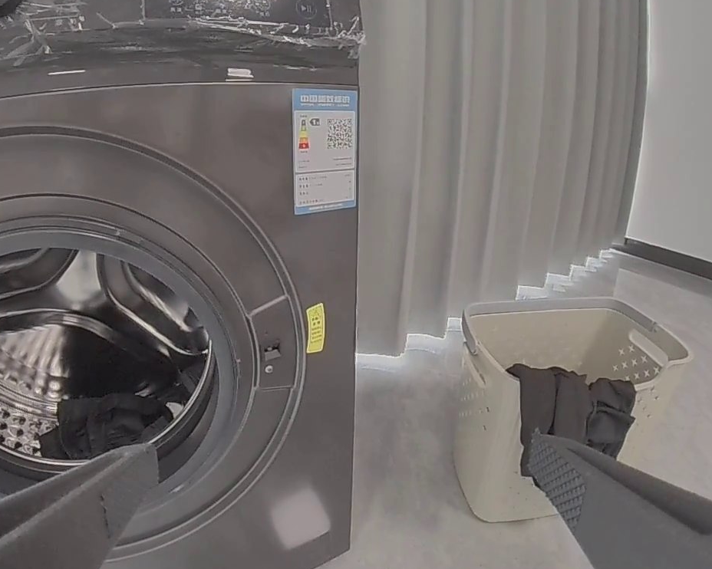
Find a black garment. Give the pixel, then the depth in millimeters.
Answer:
(570,404), 482 millimeters

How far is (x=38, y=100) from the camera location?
201 millimetres

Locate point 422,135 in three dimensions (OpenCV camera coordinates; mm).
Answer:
(177, -390, 997)

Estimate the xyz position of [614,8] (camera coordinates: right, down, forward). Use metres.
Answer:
(1.147, -1.170, 1.311)

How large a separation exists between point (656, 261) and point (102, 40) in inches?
102.90

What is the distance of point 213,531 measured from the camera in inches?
16.88

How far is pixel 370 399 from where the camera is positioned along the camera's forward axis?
1.015 meters

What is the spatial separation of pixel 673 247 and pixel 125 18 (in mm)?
2580

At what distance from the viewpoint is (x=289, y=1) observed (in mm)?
265

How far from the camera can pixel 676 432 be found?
2.734 ft

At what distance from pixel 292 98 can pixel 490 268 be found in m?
1.212

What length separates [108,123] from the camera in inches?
9.25

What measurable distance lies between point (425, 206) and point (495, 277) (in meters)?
0.492

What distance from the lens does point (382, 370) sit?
3.723ft

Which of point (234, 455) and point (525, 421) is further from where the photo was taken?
point (525, 421)

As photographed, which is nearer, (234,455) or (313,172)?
(313,172)

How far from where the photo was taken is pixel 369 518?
27.31 inches

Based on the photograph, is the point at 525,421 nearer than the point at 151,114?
No

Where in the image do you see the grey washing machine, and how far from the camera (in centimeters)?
(104,104), 22.8 centimeters

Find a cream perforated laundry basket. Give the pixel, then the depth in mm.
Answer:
(487,428), 617 mm
